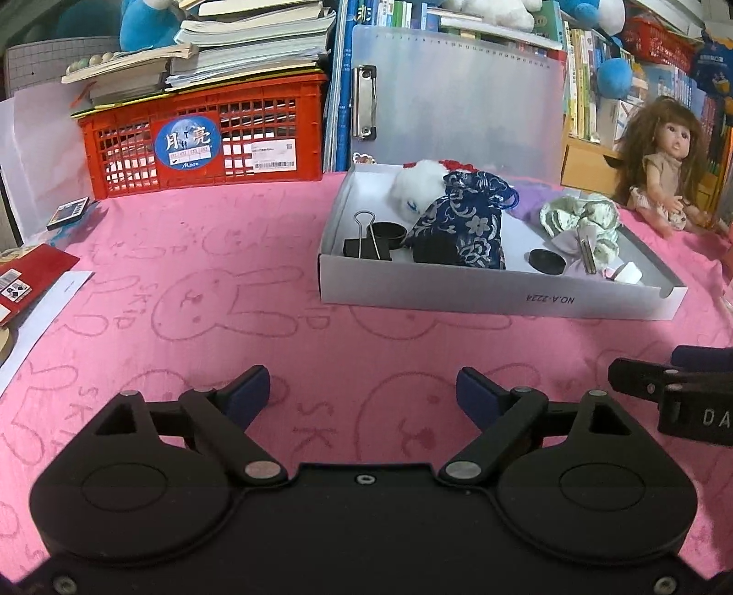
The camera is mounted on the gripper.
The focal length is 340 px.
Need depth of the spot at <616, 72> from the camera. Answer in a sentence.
In this image, the depth of the spot at <616, 72> is roughly 370 millimetres.
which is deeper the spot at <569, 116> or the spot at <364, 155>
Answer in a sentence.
Seen from the camera, of the spot at <569, 116> and the spot at <364, 155> the further one is the spot at <569, 116>.
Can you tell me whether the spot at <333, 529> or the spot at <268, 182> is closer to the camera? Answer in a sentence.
Comparing the spot at <333, 529> and the spot at <268, 182>, the smaller distance from the camera belongs to the spot at <333, 529>.
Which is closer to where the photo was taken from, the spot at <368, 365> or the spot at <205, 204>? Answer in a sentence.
In the comparison between the spot at <368, 365> and the spot at <205, 204>, the closer to the camera is the spot at <368, 365>.
